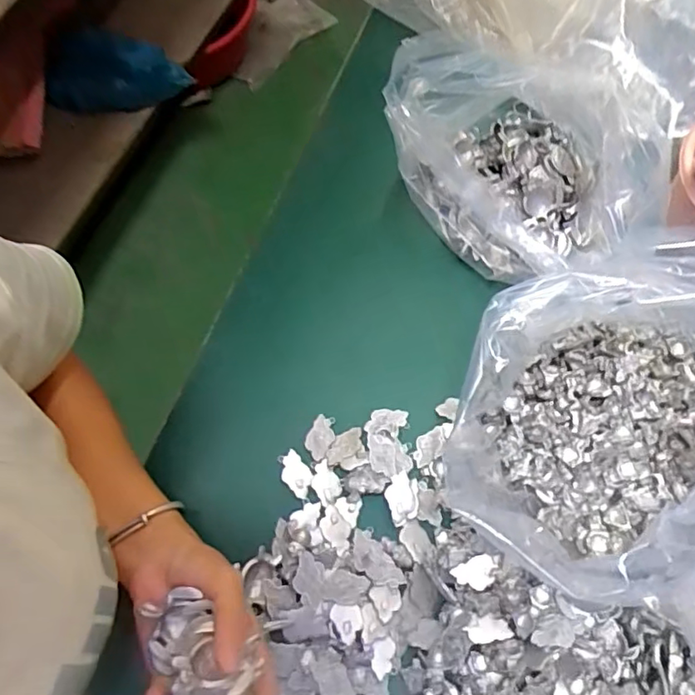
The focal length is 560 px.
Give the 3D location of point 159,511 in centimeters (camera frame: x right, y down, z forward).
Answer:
(-13.1, 11.4, 39.1)

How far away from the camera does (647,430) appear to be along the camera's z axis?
0.403 meters

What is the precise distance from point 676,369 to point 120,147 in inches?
42.62

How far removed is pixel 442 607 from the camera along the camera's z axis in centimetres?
42.1

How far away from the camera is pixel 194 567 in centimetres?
35.8

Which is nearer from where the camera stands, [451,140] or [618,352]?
[618,352]

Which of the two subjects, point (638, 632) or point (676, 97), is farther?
point (676, 97)

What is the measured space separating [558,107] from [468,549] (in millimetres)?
468

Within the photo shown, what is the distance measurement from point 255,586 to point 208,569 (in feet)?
0.256

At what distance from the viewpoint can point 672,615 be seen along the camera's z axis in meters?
0.374

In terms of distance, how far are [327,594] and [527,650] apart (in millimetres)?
146

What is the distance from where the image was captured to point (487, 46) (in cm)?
58.4

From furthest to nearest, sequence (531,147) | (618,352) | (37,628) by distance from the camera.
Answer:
(531,147), (618,352), (37,628)

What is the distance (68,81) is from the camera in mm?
1165

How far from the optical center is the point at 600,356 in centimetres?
44.2

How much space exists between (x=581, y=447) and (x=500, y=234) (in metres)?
0.189

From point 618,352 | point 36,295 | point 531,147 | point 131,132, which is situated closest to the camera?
point 36,295

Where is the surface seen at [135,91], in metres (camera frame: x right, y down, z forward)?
(-0.431, -0.519, 1.144)

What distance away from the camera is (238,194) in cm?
134.3

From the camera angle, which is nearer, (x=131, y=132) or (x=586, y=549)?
(x=586, y=549)

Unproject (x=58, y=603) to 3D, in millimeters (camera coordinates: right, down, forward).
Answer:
(-141, 125, 276)

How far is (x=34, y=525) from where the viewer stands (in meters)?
0.275

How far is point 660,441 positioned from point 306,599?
0.276 m
